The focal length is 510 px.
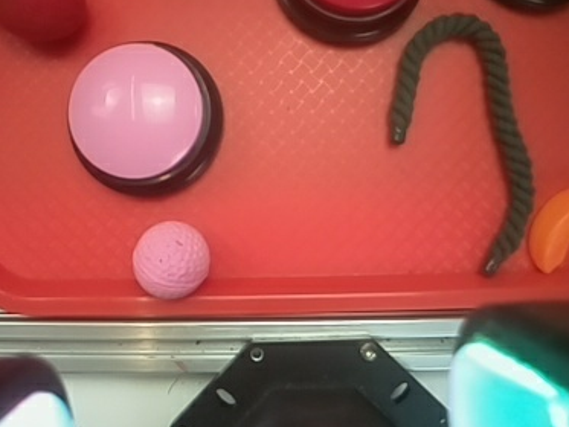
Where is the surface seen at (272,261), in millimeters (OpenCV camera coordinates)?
(-7, 28, 294)

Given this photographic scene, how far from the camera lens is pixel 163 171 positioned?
10.33 inches

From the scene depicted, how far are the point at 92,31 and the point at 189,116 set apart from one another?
92 mm

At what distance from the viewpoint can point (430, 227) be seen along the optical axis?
29.9cm

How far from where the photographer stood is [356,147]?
0.974ft

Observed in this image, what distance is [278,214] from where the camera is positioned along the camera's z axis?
29.4cm

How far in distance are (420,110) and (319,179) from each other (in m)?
0.07

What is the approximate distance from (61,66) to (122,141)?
0.08 metres

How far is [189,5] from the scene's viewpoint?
293 millimetres

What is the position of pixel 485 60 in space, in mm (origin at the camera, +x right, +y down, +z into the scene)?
(121, -92, 299)

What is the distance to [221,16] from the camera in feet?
0.96

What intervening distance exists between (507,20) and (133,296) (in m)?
0.28

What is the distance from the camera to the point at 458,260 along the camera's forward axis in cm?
30.0

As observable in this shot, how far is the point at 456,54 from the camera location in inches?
11.89

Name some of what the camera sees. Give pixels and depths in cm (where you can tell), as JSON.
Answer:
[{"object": "orange wedge", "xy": [568, 224], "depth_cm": 29.4}, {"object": "green rope", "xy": [502, 112]}, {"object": "red tray", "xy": [264, 276], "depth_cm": 29.4}]
